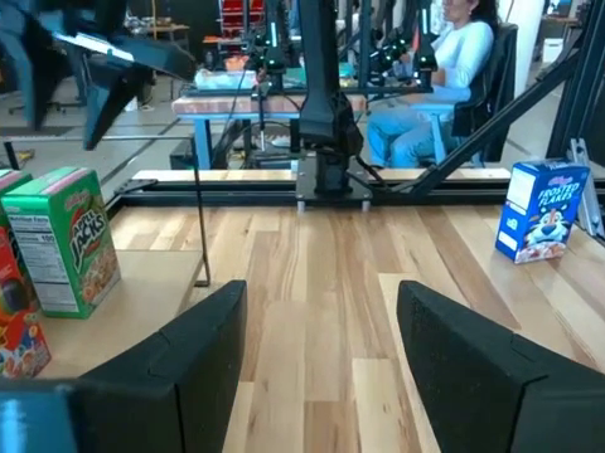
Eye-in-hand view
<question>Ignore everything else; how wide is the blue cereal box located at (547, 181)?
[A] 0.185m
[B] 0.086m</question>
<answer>B</answer>
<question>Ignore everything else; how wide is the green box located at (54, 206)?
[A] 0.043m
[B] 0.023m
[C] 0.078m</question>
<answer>C</answer>
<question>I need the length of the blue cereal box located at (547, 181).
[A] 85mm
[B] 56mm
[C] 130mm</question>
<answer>C</answer>
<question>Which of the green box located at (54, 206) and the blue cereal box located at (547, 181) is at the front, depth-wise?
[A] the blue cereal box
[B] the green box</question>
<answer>B</answer>
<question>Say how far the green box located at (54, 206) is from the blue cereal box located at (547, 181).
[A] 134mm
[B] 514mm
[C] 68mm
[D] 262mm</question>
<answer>B</answer>
